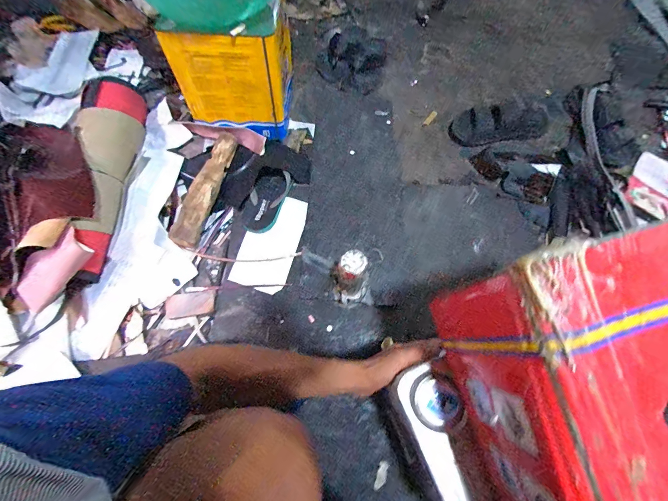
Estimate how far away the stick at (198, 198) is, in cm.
72.6
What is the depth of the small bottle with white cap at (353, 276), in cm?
60.3
